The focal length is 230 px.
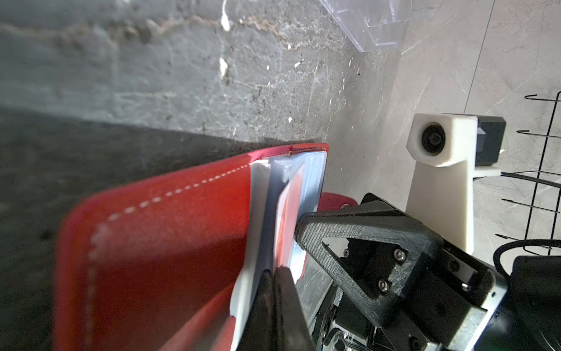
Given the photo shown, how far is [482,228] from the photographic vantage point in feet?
1.965

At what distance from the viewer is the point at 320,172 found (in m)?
0.159

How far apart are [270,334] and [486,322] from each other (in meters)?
0.138

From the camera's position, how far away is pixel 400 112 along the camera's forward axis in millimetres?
660

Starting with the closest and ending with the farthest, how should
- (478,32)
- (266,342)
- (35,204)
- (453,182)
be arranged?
(35,204) < (266,342) < (453,182) < (478,32)

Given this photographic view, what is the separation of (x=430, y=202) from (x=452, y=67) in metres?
0.623

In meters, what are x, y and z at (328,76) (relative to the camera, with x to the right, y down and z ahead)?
(0.033, -0.064, 0.154)

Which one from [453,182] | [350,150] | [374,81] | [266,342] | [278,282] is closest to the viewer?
[266,342]

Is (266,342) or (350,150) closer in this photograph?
(266,342)

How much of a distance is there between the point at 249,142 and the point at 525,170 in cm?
74.4

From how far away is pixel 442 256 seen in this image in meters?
0.155

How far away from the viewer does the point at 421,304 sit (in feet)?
0.502

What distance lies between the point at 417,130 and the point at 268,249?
13.6cm

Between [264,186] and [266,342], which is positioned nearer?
[266,342]

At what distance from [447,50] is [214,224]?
778 mm

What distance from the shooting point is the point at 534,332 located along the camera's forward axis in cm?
16.8

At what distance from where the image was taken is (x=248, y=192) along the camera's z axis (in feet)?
0.286

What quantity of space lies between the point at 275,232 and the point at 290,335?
0.036 m

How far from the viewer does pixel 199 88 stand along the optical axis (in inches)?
2.55

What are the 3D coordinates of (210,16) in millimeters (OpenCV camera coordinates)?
(-20, -42, 61)

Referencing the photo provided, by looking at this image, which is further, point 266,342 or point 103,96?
point 266,342

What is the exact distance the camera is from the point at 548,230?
1.756ft

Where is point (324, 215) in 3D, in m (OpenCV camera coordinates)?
(0.028, 0.023, 0.151)
